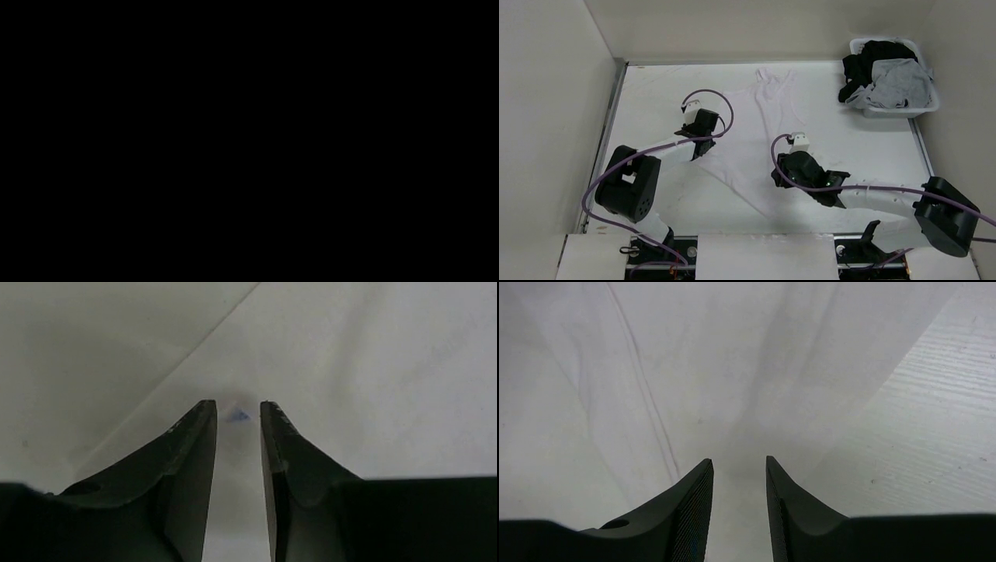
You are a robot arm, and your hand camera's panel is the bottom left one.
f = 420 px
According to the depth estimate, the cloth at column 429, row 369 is 7 inches from the camera.
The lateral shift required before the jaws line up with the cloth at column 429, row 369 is 3 inches right.
